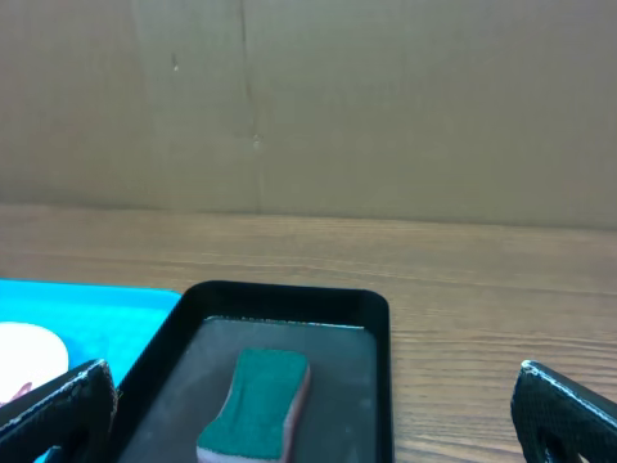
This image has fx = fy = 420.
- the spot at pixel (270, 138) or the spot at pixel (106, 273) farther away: spot at pixel (270, 138)
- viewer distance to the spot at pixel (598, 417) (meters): 0.067
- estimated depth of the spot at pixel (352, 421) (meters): 0.301
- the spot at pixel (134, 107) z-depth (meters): 0.613
